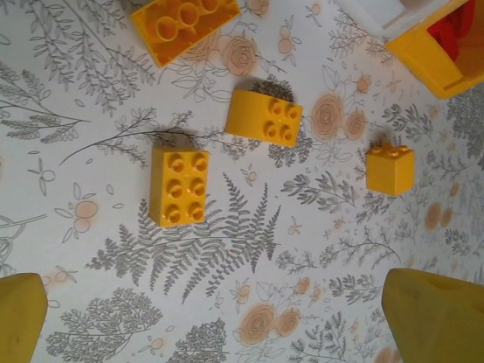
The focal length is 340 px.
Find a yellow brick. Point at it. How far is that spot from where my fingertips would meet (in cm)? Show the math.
Where the fingertips would meet: at (213, 286), depth ≈ 9.4 cm
Yellow brick: at (258, 116), depth ≈ 23.5 cm
Forward = object depth − fingertip depth = 23.5 − 9.4 = 14.1 cm
Right of the fingertips ≈ 3.3 cm
Down from the fingertips ≈ -6.5 cm
Distance = √(forward² + right² + down²) = √(14.1² + 3.3² + (-6.5)²) = 15.9 cm
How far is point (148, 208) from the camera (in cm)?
22.6
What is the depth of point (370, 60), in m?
0.314
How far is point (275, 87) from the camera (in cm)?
26.1
